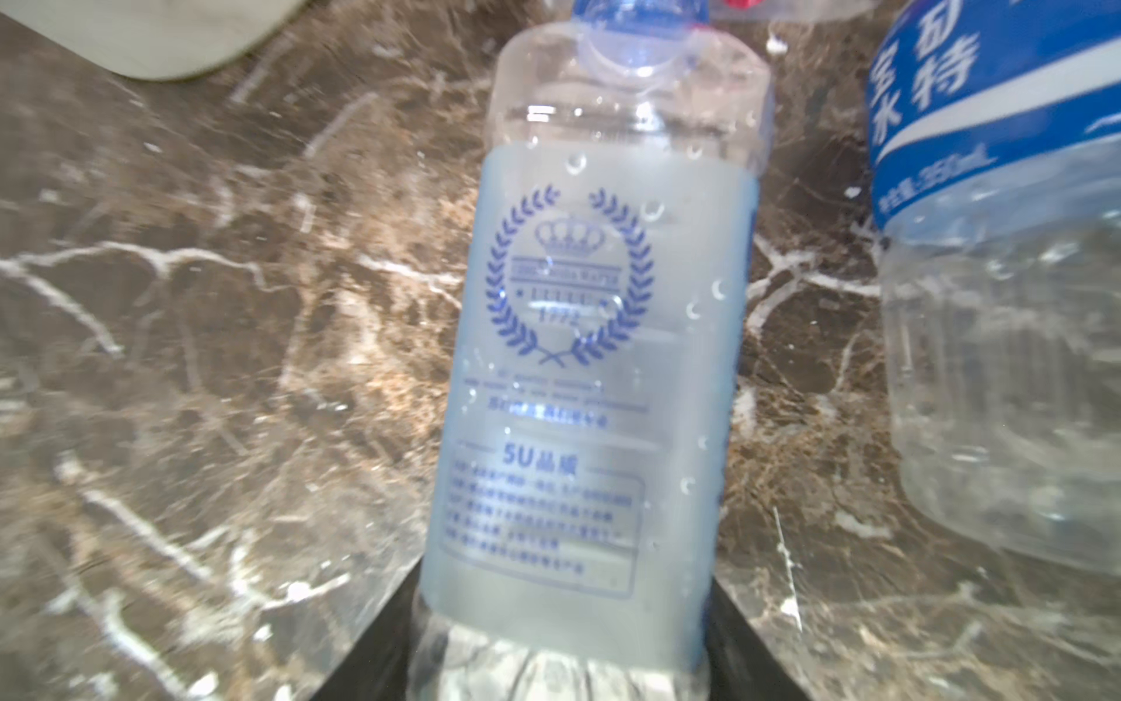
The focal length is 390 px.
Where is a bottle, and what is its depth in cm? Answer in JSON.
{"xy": [566, 571], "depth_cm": 6.0}
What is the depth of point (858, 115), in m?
0.132
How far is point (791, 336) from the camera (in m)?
0.130
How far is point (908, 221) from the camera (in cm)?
9.8
